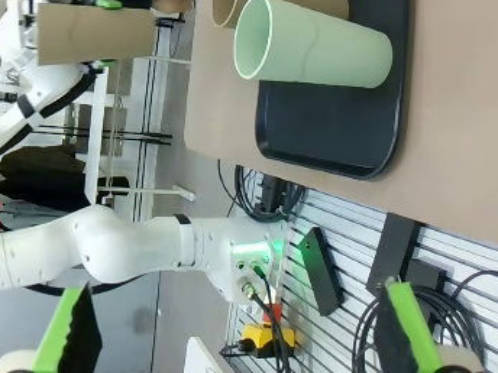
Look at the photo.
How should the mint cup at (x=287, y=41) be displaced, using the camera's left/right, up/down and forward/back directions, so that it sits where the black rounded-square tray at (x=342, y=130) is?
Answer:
Right: 0.091m, down: 0.079m and forward: 0.145m.
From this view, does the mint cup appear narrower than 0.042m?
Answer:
No.
